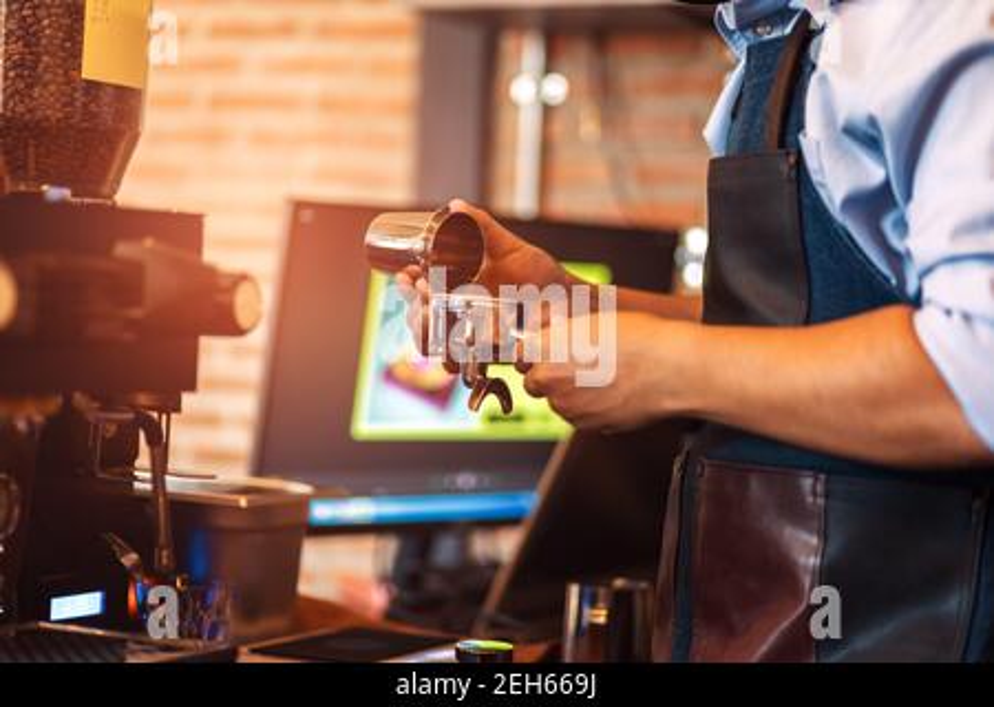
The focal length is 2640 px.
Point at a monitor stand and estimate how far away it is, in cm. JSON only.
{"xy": [438, 579], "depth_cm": 271.6}
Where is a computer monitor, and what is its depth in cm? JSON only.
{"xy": [398, 396], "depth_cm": 258.2}
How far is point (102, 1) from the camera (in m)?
1.899
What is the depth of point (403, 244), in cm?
186.3
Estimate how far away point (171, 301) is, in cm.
165.0
